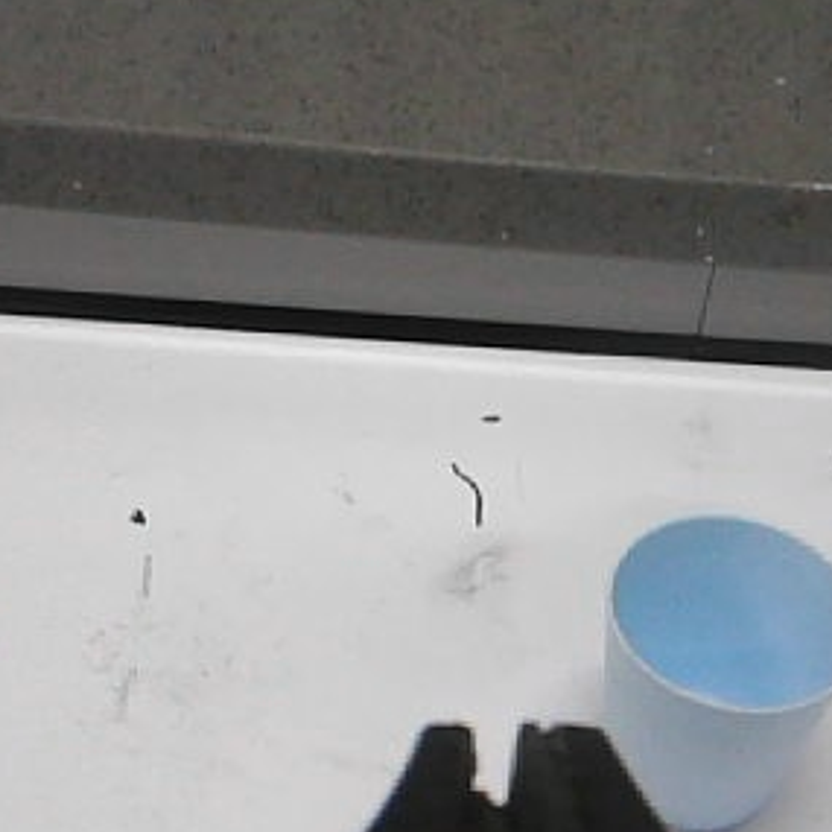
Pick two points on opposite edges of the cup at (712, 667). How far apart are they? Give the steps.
Physical span ≈ 7.4 cm
Opposite edges: (610, 607), (813, 728)
Span in the image = √((813 - 610)² + (728 - 607)²) = 236 px
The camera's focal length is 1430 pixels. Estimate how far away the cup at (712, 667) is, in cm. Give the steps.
Depth = focal length × physical span / span in the image = 1430 × 7.4 / 236 = 44.8 cm
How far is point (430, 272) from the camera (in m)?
0.60
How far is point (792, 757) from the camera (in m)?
0.43
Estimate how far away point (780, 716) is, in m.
0.40
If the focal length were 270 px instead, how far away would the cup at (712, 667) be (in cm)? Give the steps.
Depth = focal length × physical span / span in the image = 270 × 7.4 / 236 = 8.5 cm
